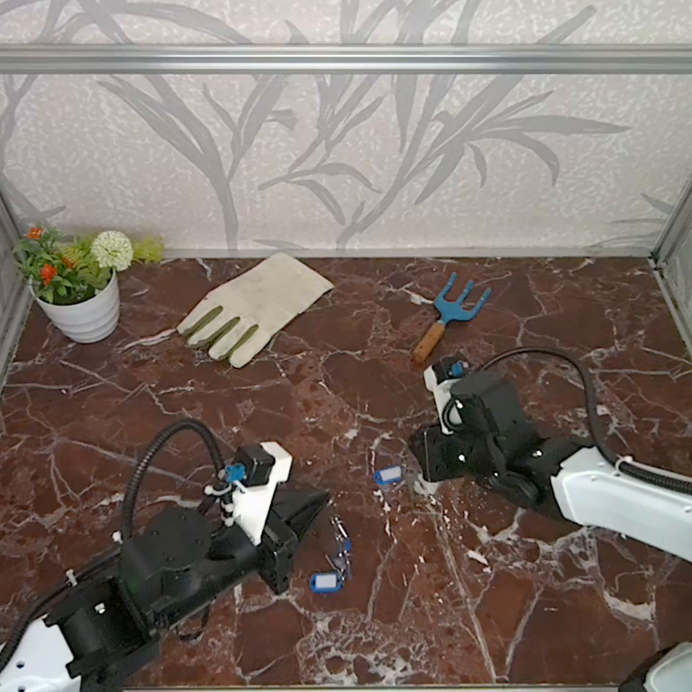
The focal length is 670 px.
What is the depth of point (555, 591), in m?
0.86
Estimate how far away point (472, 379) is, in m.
0.75
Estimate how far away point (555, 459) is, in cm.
64.9
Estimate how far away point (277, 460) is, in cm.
62.8
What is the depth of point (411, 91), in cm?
104.3
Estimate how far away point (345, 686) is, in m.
0.79
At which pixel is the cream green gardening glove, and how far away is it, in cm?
(237, 322), 111.6 cm
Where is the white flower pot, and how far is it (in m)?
(91, 319), 1.058 m
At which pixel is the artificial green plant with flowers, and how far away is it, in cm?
(64, 270), 100.8 cm
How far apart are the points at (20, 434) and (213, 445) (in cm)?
52.7
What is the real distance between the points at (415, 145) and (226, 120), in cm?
31.3
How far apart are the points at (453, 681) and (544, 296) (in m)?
0.66
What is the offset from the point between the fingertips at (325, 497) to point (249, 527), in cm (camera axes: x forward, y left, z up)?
-7.0, 7.5, -1.0
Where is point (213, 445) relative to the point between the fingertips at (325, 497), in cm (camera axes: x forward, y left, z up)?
-11.2, 10.4, 7.8
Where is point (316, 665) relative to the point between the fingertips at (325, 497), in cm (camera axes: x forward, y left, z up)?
7.7, 1.0, -22.1
